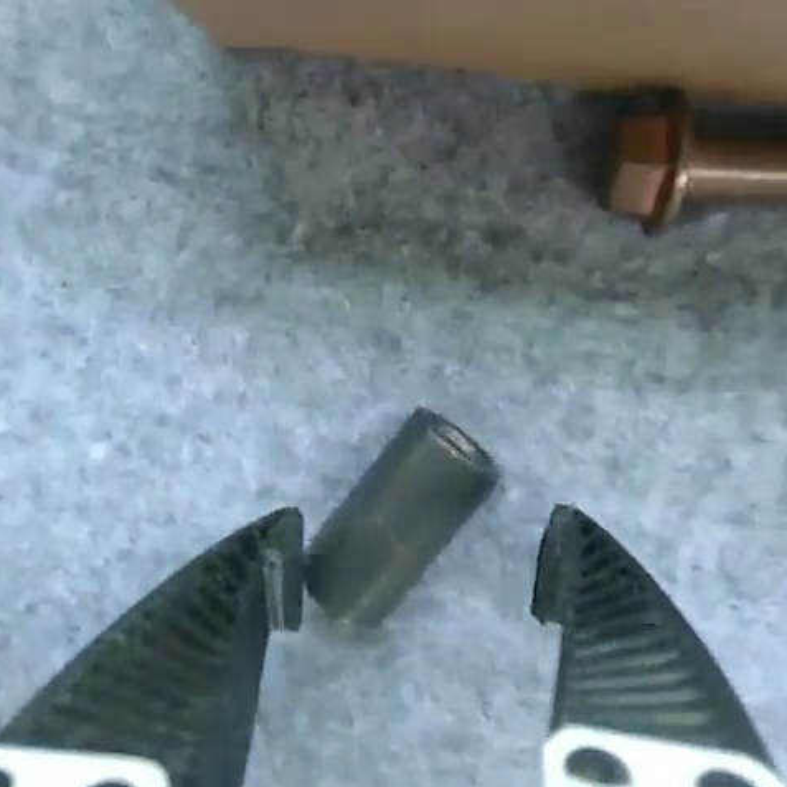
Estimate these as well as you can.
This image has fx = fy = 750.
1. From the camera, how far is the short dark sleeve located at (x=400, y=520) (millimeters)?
~128mm.
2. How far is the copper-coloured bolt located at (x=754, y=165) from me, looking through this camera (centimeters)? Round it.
~12cm.
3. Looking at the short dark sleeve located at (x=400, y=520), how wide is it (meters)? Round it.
~0.02m.
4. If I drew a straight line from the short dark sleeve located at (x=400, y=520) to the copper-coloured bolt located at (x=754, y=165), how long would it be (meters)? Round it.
~0.08m.
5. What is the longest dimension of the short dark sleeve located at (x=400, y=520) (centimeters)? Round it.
~4cm.
